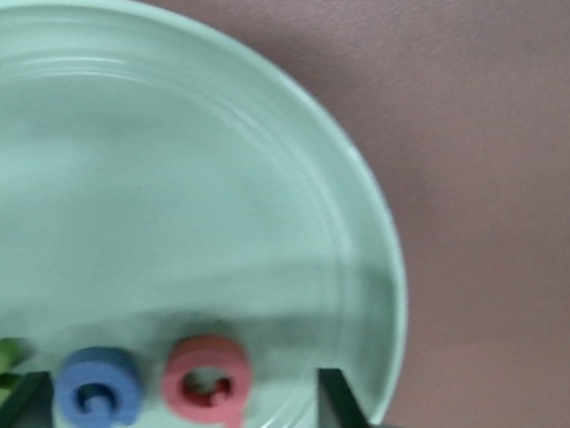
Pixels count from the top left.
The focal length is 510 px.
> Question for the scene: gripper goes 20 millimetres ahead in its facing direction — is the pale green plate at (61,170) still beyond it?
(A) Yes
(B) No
(B) No
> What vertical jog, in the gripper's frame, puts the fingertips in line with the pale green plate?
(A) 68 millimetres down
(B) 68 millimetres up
(B) 68 millimetres up
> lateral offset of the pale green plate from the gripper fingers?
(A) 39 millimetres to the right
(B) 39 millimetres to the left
(B) 39 millimetres to the left
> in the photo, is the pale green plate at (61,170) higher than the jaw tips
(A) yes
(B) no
(A) yes
